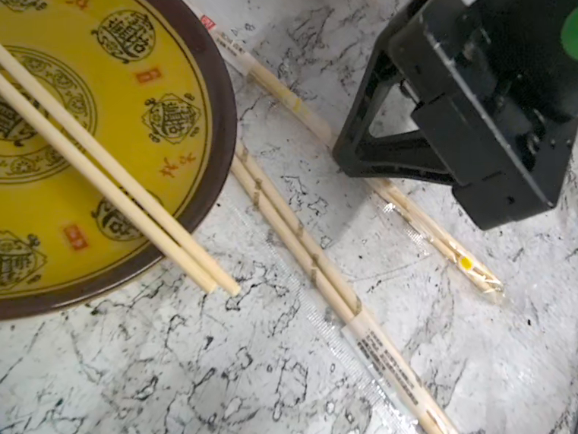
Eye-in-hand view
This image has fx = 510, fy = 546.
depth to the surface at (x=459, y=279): 22.8cm
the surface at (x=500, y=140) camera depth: 14.6cm
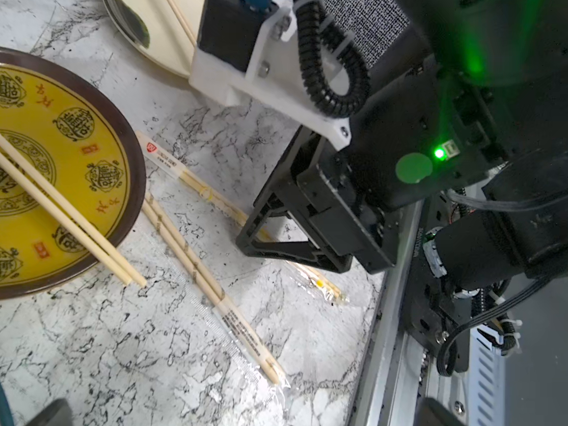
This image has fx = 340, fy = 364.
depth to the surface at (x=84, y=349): 15.4cm
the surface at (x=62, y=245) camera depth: 16.6cm
